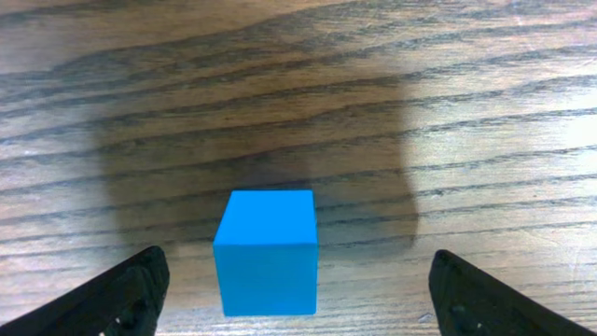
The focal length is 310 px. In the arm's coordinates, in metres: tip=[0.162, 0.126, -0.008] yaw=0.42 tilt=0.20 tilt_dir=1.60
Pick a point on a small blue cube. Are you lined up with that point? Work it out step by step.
Small blue cube: pixel (266, 237)
Spot straight below the gripper: (300, 261)
Error right in the image: about -0.008 m
Error up in the image: about 0.020 m
Image right, in the arm's axes = (cos(yaw), sin(yaw)) = (cos(0.42), sin(0.42)) = (0.913, 0.408)
Image up, in the arm's axes = (-sin(yaw), cos(yaw)) = (-0.408, 0.913)
Move = error right * image right + error up * image up = -0.008 * (0.913, 0.408) + 0.020 * (-0.408, 0.913) = (-0.015, 0.015) m
New position = tip + move = (0.162, 0.126) + (-0.015, 0.015) = (0.147, 0.141) m
Length of the move = sqrt((-0.015)^2 + 0.015^2) = 0.021 m
Lined up (within 0.02 m)? 0.021 >= 0.02, so no
